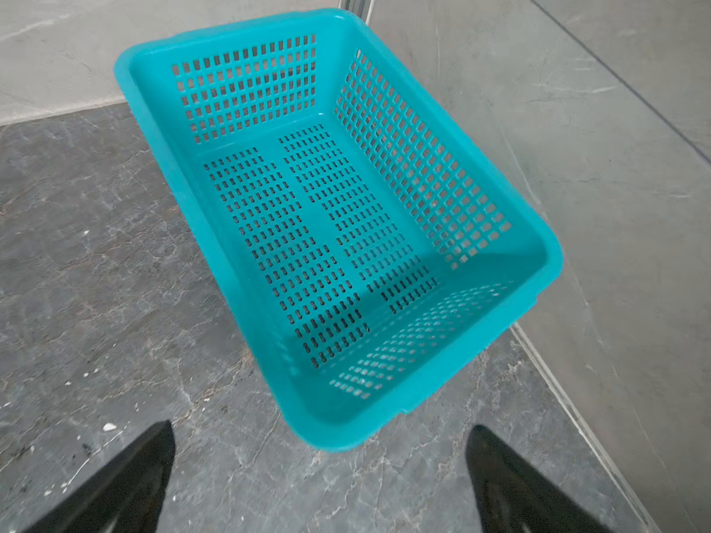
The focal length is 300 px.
Give me the depth of the teal basket near (x=231, y=276). A rough figure will do. Write numbers in words.

One hundred eighty-seven millimetres.

Determine whether point (x=511, y=480) or point (x=425, y=312) is closer to the camera.

Point (x=511, y=480).

What's the range from the camera to point (x=7, y=348)? A rough figure will do. Write numbers in words.

Two hundred eighteen millimetres.

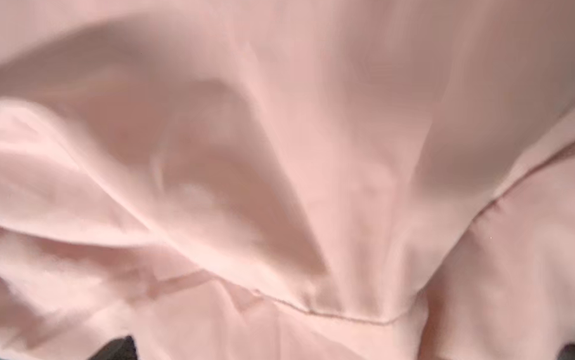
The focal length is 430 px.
Give me the depth of point (x=82, y=60). A rough figure will do. Write numbers in words.

Two hundred ten millimetres.

Determine whether point (x=324, y=325) or point (x=66, y=209) is closer to the camera.

Point (x=324, y=325).

What's the range from the camera to point (x=339, y=200)? A rough figure will do. Write numbers in words.

One hundred seventy millimetres.

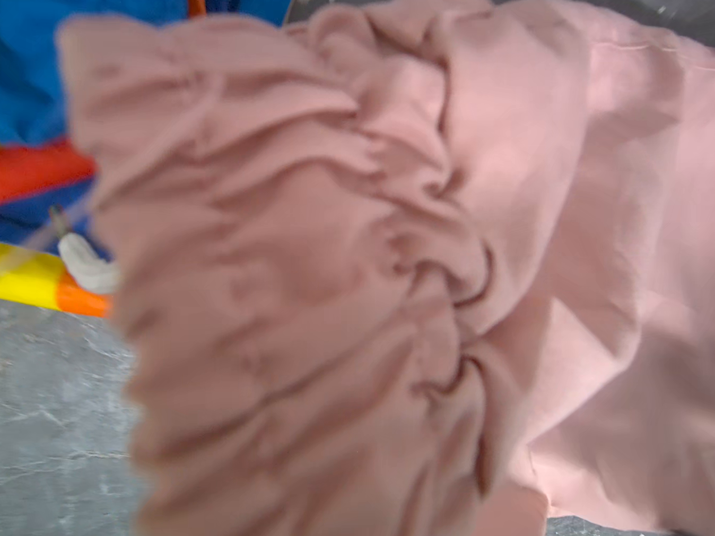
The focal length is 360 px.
Give me the depth of point (x=5, y=463). A rough figure will do. Write numbers in words.

One hundred seventy-four millimetres.

Determine whether point (x=294, y=472) or point (x=48, y=450) is closer to the camera.

Point (x=294, y=472).

What's the range from the camera to point (x=58, y=148)? A rough figure will do. Write numbers in words.

One hundred eleven millimetres.

